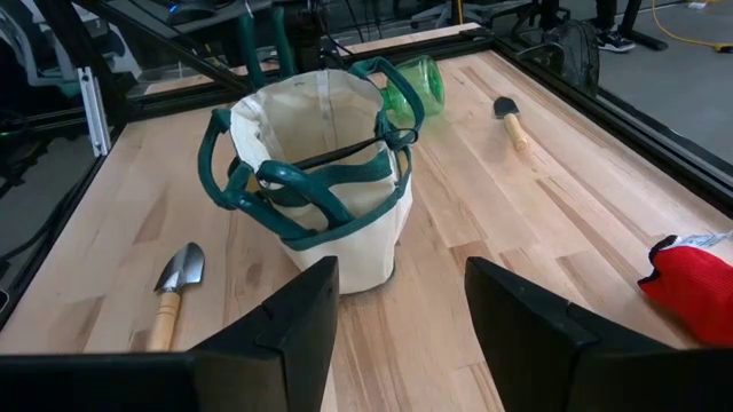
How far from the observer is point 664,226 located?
1.212 feet

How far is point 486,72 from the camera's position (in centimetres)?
67.6

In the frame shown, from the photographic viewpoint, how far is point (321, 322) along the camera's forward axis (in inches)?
3.16

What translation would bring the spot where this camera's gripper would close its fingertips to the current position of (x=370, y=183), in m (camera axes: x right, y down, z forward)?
(-0.012, -0.035, 0.163)

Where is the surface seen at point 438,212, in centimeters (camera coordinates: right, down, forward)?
(7.5, 0.6, 42.3)

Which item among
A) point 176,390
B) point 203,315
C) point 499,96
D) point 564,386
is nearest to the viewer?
point 176,390

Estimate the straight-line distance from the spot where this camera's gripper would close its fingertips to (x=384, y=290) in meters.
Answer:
0.251

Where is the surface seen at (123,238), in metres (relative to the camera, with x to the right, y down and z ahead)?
(-0.306, 0.039, 0.448)

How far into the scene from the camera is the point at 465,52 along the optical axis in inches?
29.61

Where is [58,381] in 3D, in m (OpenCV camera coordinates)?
(-0.029, 0.016, 0.034)

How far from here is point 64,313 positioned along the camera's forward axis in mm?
372

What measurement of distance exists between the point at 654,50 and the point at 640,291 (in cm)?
325.5

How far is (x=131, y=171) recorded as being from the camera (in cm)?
56.1

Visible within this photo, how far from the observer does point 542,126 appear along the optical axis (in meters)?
0.526

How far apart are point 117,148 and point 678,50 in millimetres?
3509

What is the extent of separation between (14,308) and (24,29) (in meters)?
2.706

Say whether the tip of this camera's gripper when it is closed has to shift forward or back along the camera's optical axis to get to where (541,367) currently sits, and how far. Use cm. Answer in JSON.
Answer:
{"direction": "back", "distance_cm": 4.1}

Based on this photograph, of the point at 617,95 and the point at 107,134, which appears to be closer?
the point at 107,134

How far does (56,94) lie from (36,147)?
2343 mm

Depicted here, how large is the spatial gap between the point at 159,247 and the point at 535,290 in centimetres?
45.1

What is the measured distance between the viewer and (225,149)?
0.577 meters

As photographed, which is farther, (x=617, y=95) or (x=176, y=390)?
(x=617, y=95)

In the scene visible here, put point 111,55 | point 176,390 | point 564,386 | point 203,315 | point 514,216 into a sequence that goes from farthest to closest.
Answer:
point 111,55 → point 514,216 → point 203,315 → point 564,386 → point 176,390

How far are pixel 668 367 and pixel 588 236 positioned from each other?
1.240 feet

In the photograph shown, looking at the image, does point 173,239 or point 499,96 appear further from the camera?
point 499,96

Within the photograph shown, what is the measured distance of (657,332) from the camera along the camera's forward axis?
29.2cm

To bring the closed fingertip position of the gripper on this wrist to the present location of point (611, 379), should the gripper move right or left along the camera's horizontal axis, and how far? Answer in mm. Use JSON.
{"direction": "right", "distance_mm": 23}
